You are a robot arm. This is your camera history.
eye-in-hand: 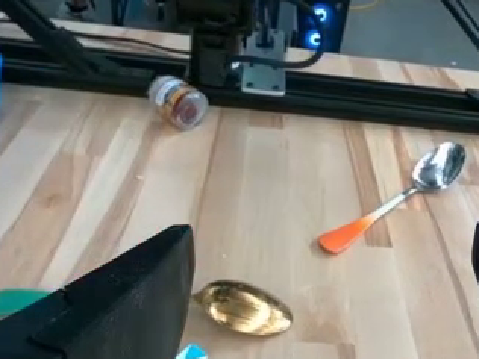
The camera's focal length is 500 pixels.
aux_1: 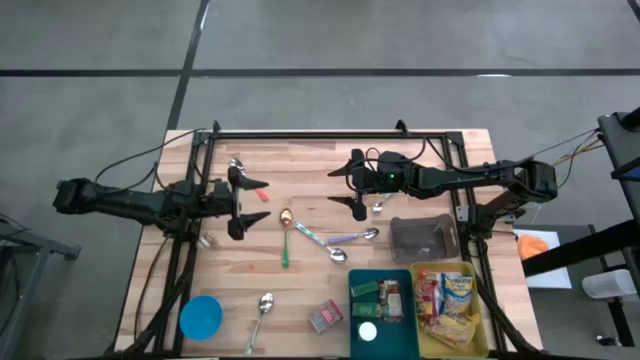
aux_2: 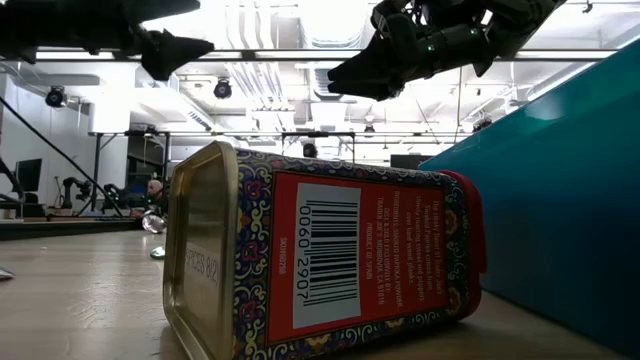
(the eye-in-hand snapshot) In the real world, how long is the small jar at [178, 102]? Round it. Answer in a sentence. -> Lengthwise, the small jar at [178, 102] comes in at around 6 cm.
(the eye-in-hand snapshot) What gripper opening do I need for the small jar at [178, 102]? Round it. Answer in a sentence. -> The breadth of the small jar at [178, 102] is about 4 cm.
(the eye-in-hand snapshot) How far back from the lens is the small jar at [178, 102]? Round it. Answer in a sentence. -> Looking through the camera, the small jar at [178, 102] is about 50 cm away.
